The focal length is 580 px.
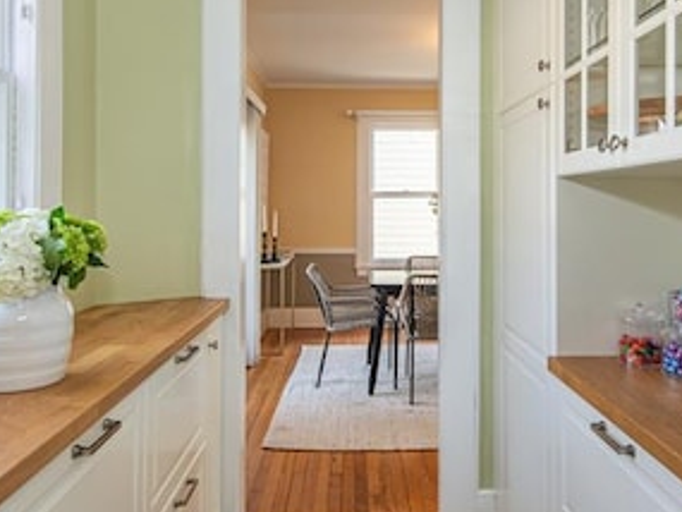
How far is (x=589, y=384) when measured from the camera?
1320 millimetres

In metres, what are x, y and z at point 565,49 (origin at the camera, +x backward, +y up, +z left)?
(-1.46, 0.55, -0.60)

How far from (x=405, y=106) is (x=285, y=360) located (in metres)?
2.92

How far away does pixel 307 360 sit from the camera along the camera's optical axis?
496 cm

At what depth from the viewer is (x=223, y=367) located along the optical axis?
7.63 feet

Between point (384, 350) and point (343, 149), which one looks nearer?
point (384, 350)

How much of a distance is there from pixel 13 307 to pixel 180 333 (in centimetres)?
56

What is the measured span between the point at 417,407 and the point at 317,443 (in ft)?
2.68

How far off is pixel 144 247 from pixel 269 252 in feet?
11.5

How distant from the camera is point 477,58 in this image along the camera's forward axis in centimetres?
218

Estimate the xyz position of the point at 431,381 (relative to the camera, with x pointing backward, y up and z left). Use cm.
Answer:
(-430, -88, -68)

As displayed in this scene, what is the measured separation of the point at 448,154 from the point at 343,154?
401cm

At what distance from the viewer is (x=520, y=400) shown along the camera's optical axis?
6.26ft

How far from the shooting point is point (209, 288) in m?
2.28

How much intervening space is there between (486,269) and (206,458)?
4.01 ft

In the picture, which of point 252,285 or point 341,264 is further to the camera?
point 341,264

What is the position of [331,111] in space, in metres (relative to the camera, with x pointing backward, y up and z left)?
(-6.11, 1.58, 0.08)

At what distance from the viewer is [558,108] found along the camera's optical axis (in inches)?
59.8

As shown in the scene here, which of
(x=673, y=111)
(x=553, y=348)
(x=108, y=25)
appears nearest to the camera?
(x=673, y=111)

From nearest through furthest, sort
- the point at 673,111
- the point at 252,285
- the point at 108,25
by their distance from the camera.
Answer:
the point at 673,111, the point at 108,25, the point at 252,285

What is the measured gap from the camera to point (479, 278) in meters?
2.24

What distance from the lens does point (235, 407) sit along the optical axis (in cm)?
235

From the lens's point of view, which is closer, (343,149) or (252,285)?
(252,285)
